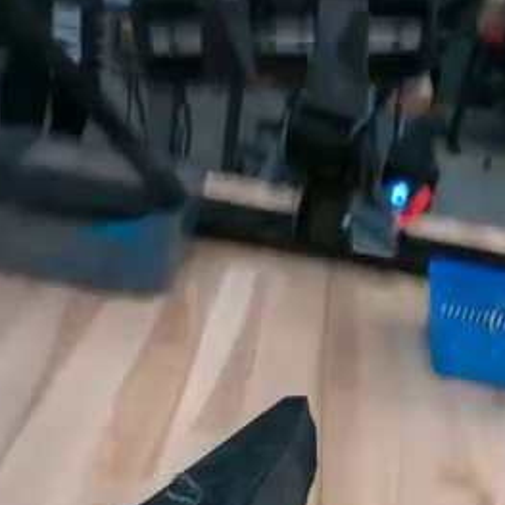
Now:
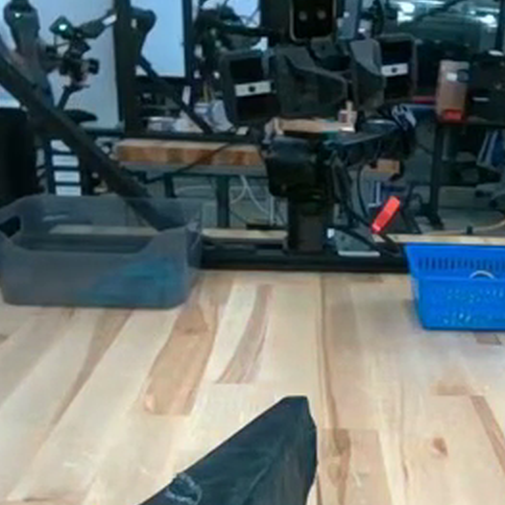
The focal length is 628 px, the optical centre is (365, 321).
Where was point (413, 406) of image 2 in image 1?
[412, 495]
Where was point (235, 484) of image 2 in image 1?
on the gripper
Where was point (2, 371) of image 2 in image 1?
out of view
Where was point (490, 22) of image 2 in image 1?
out of view
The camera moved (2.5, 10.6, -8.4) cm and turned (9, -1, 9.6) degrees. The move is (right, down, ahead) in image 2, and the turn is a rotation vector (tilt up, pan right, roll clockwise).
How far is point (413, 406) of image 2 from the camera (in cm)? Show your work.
Match in image 1: (412, 495)
Lens distortion: small
Corrected for the turn = (412, 495) rotated by (-9, 1, -9.6) degrees = (465, 595)
Shift in y = 595 - 406 = 189 px
Pixels from centre = 595 - 321 = 274 px
Depth = (focal length * move down - pixels from centre * move ahead) / shift = (628 * 10.6 - 274 * (-8.4)) / 189 = (6656.8 - (-2301.6)) / 189 = 8958.4 / 189 = 47.4 cm
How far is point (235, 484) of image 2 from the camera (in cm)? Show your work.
Match in image 1: it moves with the camera, so can't triangulate
Depth by eye: about 7.2 cm
